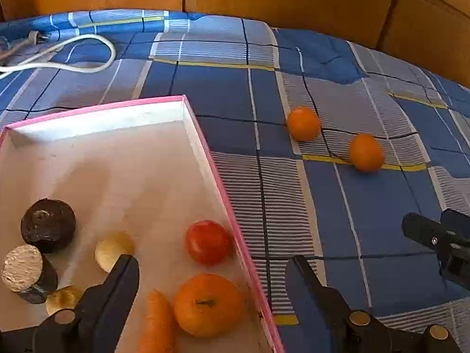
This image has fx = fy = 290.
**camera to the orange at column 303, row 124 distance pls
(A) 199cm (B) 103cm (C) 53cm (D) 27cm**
(D) 27cm

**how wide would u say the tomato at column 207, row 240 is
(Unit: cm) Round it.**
3cm

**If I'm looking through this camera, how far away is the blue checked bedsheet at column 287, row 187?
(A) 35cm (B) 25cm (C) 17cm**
(B) 25cm

